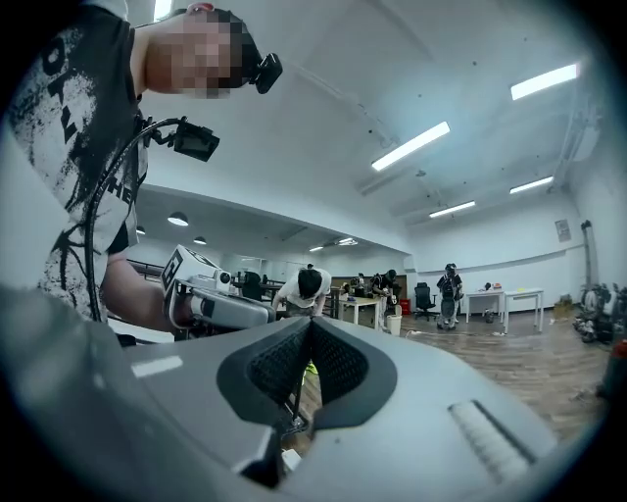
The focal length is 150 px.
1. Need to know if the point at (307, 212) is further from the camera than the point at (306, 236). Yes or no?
no
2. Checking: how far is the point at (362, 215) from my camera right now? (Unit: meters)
~3.66 m
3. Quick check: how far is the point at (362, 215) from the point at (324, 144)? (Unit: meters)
~1.92 m
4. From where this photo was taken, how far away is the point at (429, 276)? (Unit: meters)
~4.10 m
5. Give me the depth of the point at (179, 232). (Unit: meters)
~4.19 m
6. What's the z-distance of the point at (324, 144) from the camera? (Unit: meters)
~2.60 m
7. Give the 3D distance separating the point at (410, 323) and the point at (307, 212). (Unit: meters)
~3.94 m
